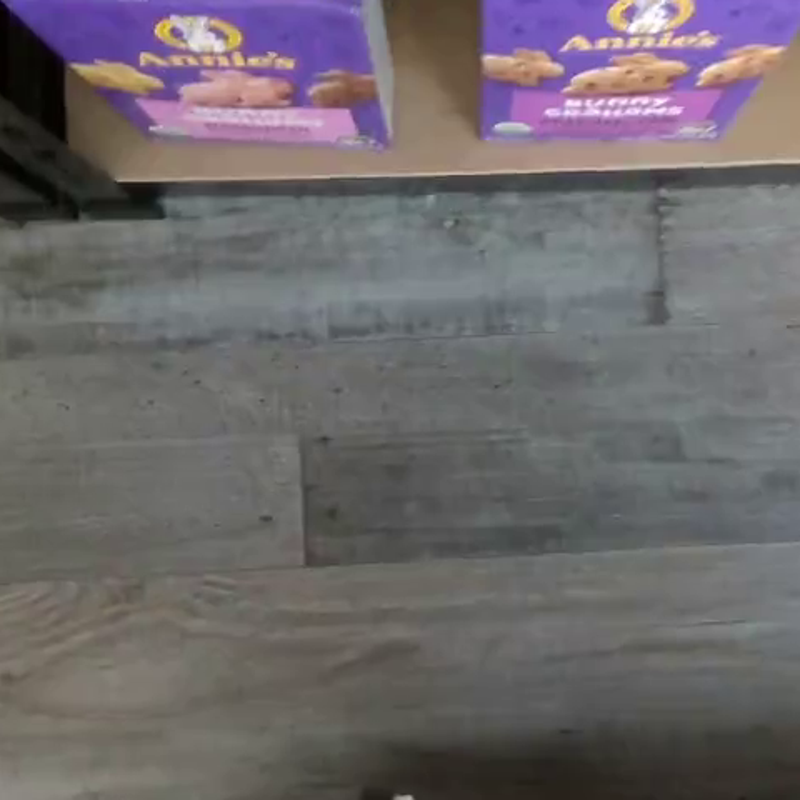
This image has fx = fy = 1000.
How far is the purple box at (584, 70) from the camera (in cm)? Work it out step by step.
Actual size ~ 13.5 cm
Edges: (482, 70), (769, 70)
Size in pixels = 769 - 482 = 287 px
Distance = focal length * actual size / size in pixels = 1000 * 13.5 / 287 = 47.0 cm
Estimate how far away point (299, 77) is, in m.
0.46
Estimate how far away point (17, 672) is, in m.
0.64
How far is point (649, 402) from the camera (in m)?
0.64
